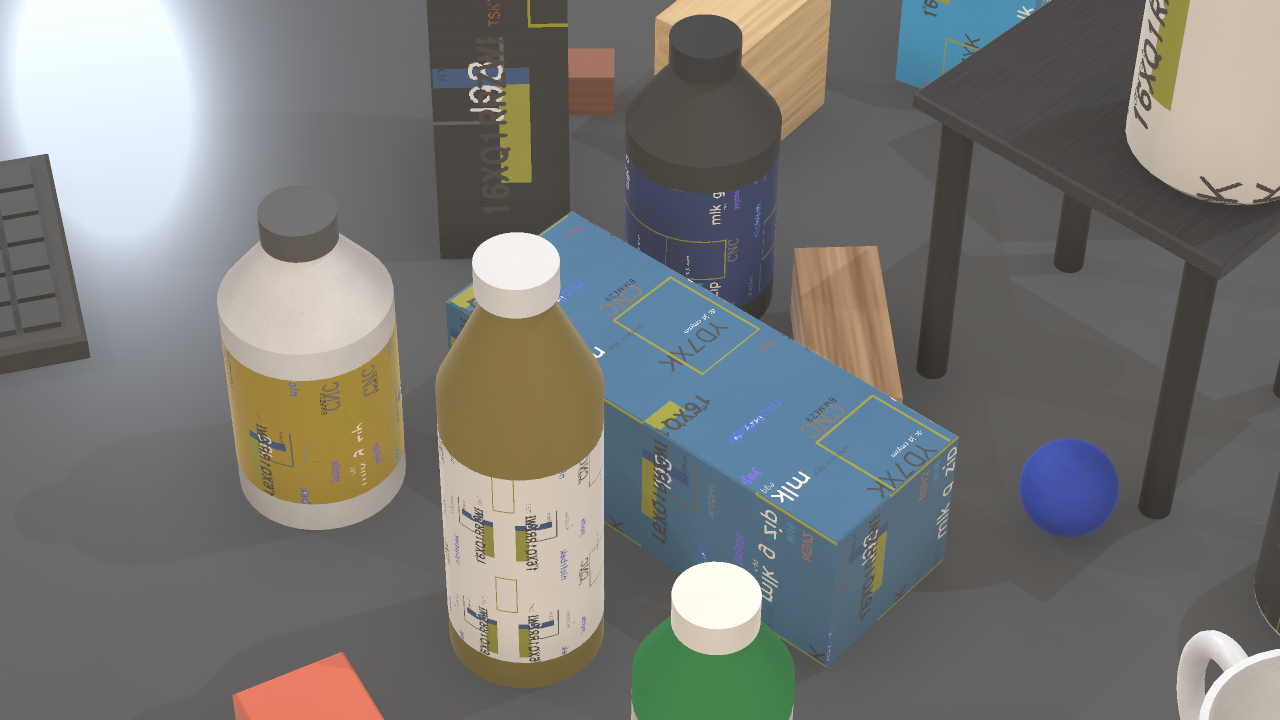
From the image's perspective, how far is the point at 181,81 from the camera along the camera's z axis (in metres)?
1.323

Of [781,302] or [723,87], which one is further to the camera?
[781,302]

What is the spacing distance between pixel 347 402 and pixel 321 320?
40 millimetres

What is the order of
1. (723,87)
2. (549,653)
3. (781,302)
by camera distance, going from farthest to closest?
(781,302), (723,87), (549,653)

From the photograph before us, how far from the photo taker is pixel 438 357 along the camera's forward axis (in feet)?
3.887

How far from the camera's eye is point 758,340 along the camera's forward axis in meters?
1.089

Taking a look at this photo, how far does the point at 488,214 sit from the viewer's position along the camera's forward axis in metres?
1.213

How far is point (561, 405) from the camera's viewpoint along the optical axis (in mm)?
961

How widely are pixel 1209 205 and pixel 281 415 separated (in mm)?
362

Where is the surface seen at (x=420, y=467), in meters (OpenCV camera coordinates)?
(-0.090, 0.044, 1.137)

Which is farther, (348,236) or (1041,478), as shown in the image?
(348,236)

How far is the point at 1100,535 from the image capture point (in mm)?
1112

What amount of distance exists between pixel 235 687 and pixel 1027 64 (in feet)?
1.293

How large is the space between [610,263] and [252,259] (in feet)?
0.500

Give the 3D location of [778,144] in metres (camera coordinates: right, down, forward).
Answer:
(0.058, -0.090, 1.149)

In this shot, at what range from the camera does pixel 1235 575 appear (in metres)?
1.097

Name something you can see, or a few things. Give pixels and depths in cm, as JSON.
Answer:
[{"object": "bottle", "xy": [522, 474], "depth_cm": 97.2}, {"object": "ball", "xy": [1069, 487], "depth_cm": 108.4}]

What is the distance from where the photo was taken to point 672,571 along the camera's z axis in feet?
3.595
